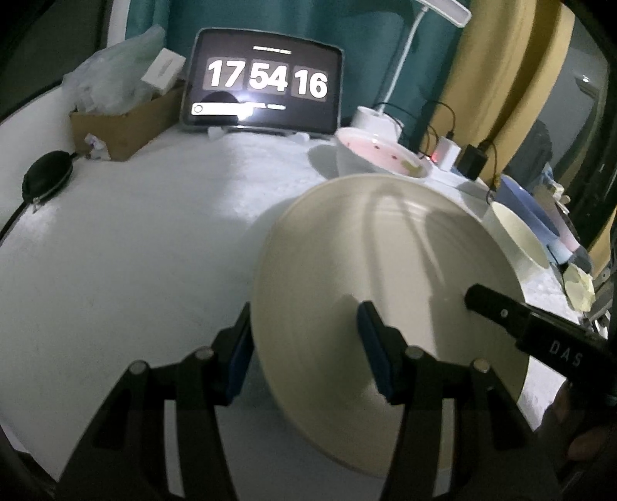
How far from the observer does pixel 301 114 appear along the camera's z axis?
0.323m

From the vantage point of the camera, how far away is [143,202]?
180 mm

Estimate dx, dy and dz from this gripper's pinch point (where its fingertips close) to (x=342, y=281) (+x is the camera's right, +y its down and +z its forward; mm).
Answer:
(21, -15, 9)

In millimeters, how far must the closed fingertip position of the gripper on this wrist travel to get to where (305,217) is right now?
54

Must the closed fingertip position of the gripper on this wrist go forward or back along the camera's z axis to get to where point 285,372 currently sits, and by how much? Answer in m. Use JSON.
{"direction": "back", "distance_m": 0.041}

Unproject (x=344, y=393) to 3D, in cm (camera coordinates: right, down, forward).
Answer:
(1.8, 7.0, 9.8)

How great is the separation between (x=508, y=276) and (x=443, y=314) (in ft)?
0.229

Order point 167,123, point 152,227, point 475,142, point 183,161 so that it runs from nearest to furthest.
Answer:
point 152,227 → point 183,161 → point 167,123 → point 475,142

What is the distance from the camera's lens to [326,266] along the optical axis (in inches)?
5.55

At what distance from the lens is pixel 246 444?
0.290 ft

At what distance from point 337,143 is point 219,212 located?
0.460 ft

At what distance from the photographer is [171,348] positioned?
112 mm

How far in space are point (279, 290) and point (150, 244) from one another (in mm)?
117

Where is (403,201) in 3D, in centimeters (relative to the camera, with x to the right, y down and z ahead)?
(7.7, -3.8, 17.7)

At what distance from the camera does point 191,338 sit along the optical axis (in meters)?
0.121

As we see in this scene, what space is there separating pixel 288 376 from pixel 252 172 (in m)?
0.217

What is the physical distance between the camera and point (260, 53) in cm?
26.4

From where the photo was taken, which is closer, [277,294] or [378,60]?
[277,294]

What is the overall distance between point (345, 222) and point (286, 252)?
54 mm

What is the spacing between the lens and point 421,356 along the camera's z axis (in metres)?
0.071

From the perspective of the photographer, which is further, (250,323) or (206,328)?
(206,328)

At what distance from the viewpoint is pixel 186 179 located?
0.707 feet

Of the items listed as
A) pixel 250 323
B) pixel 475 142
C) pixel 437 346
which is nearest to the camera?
pixel 250 323

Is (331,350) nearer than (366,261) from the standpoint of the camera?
Yes

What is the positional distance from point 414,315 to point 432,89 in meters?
0.486

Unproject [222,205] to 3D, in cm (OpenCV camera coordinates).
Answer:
(-7.6, -3.8, 20.2)

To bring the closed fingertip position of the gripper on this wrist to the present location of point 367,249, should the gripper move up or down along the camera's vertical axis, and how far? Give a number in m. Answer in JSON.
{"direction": "up", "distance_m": 0.034}
